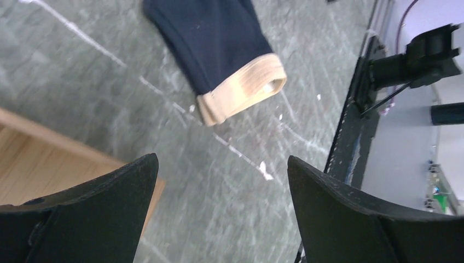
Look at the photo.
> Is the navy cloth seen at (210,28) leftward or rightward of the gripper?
Left
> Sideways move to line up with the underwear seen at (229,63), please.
Right: 2 mm
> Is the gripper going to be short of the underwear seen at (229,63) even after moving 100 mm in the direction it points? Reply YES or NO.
YES
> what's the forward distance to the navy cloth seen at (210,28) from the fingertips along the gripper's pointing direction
184 mm
